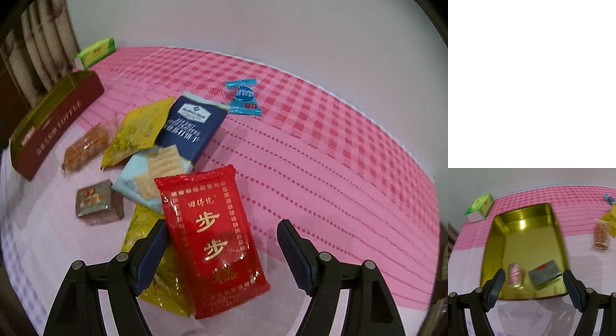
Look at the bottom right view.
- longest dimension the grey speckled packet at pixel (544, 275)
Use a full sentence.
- Tip to tip, the grey speckled packet at pixel (544, 275) measures about 6 cm.
